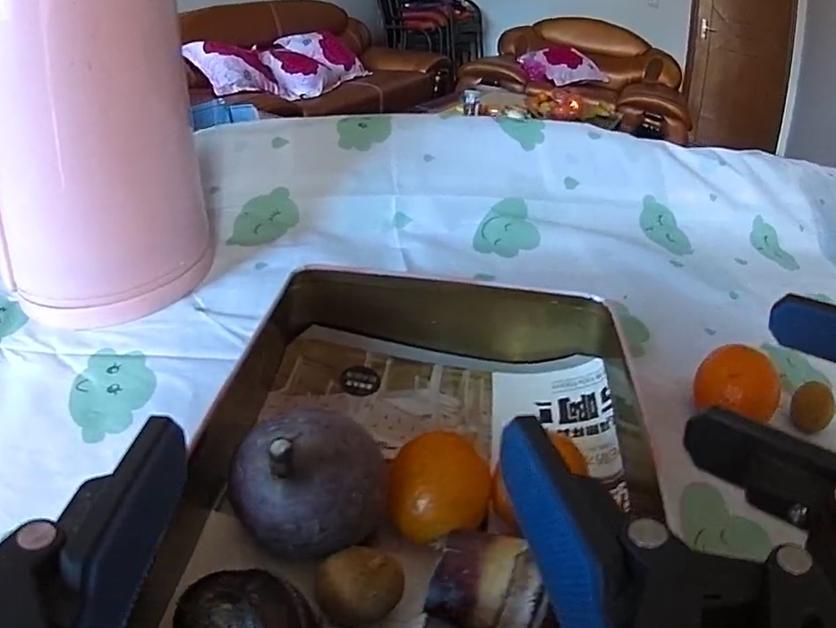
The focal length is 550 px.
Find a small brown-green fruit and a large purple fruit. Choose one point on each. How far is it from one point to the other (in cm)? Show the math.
Small brown-green fruit: pixel (358, 583), depth ≈ 14.0 cm
Large purple fruit: pixel (307, 481), depth ≈ 14.9 cm
Difference in the image plane ≈ 3.3 cm
Depth difference = 14.9 − 14.0 = 0.9 cm
Straight-line distance = √(difference in the image plane² + depth difference²) = √(3.3² + 0.9²) = 3.4 cm
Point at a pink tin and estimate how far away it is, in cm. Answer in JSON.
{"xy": [429, 297], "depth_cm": 24.7}
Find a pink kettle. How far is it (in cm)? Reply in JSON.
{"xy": [80, 110], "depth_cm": 24.7}
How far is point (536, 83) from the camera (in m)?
3.052
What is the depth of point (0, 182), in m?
0.255
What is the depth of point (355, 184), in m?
0.401
